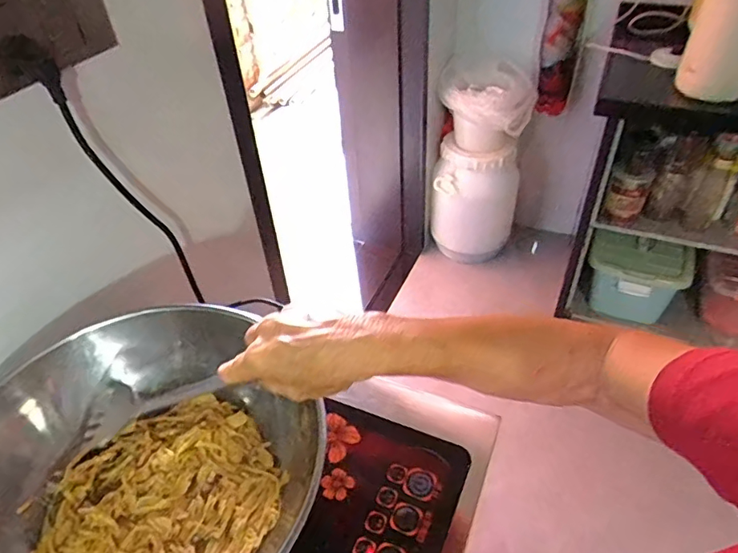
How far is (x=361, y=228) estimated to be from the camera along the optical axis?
1893mm

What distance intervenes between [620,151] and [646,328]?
0.63 m

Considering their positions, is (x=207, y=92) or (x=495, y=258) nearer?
(x=207, y=92)

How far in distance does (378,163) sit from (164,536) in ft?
4.55

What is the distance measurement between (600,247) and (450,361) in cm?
128.4

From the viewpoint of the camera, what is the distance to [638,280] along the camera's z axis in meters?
1.51

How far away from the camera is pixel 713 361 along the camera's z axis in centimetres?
29.8

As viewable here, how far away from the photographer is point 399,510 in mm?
459

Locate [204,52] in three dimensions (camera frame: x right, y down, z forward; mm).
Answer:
(-228, -310, 722)

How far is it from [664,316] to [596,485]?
0.64 m

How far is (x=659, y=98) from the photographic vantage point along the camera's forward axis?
1211 millimetres

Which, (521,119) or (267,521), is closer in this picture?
(267,521)

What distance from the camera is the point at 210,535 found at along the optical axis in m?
0.45

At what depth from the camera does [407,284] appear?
6.484 feet

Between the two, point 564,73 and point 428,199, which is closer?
point 564,73

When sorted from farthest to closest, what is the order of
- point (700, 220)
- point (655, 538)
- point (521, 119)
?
point (521, 119) → point (700, 220) → point (655, 538)

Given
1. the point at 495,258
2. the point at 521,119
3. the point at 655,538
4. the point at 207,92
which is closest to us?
the point at 207,92

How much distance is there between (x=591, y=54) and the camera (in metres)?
1.37

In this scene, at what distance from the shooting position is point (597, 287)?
154.9cm

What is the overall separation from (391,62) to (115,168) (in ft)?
3.24

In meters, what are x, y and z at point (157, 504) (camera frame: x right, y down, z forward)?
(-0.187, 0.202, 0.462)

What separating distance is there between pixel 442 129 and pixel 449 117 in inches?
3.08

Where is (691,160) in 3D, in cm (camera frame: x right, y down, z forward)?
(81.6, -29.4, 132.4)
